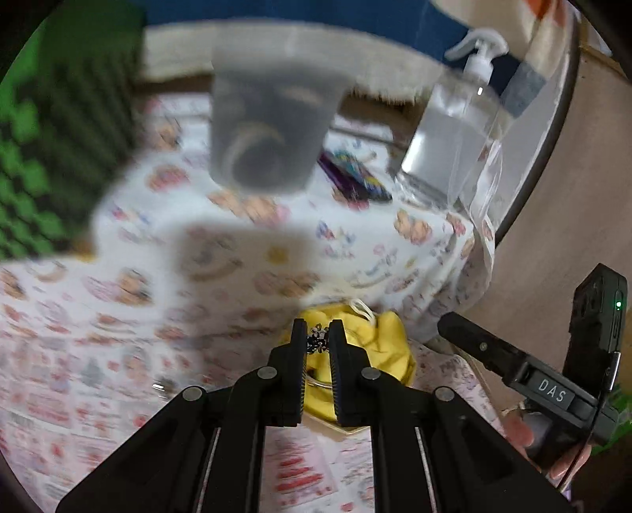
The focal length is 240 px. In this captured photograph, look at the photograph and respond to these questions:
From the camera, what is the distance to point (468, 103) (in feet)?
0.52

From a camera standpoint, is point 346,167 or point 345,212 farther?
point 346,167

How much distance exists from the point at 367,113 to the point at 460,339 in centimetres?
24.9

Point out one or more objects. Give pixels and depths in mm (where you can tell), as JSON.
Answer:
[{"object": "white trigger", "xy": [484, 43]}, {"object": "crumpled yellow cloth", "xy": [375, 347], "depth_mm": 219}, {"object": "flat purple printed packet", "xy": [356, 178], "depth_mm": 185}, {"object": "frosted grey translucent plastic cup", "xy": [269, 122], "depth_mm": 114}]

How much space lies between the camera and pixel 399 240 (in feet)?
0.61

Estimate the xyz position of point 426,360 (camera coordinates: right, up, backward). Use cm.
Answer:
(14.0, -12.0, -26.2)

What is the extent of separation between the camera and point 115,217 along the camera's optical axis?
0.10 meters

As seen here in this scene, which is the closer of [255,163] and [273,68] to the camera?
[273,68]

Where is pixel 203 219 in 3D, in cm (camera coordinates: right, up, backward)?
(-6.2, 2.5, -12.5)

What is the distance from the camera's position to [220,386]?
0.598ft

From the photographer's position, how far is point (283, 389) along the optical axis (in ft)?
0.23

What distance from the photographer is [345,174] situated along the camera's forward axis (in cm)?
18.6

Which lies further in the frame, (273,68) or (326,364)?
(326,364)

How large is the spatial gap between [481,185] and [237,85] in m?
0.25

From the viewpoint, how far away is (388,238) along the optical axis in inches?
7.12

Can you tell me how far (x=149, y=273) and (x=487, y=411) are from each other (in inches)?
16.16

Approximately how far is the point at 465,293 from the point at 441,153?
210 millimetres

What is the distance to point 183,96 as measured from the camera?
0.491ft
